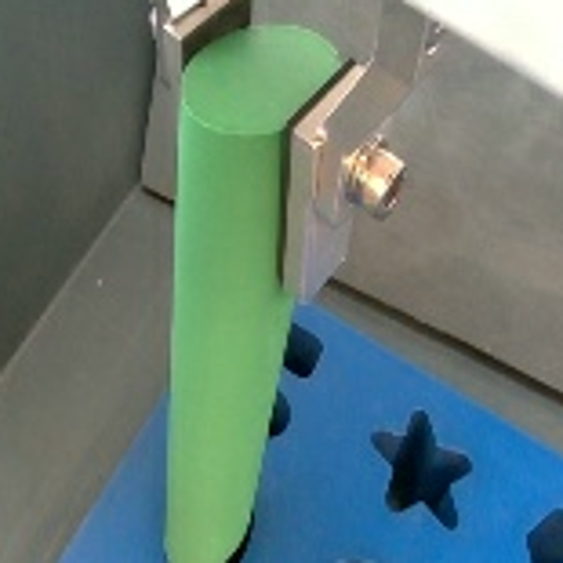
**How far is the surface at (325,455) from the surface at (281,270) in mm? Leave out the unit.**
133

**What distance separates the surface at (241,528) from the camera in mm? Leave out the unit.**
198

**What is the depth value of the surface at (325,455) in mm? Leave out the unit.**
252

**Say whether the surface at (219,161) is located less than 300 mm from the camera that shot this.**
yep

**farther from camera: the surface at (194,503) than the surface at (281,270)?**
yep

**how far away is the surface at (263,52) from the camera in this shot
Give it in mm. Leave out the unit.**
126

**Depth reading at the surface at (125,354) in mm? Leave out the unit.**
325

